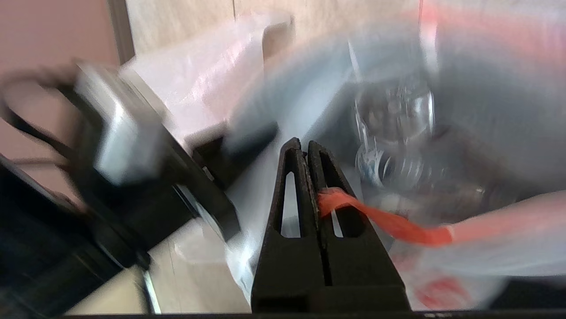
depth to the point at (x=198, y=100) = 0.453 meters
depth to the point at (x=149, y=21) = 0.617 meters
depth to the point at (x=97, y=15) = 0.588 meters
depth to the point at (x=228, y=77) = 0.441 meters
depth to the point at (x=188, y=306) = 0.812 meters
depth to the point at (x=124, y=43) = 0.640 meters
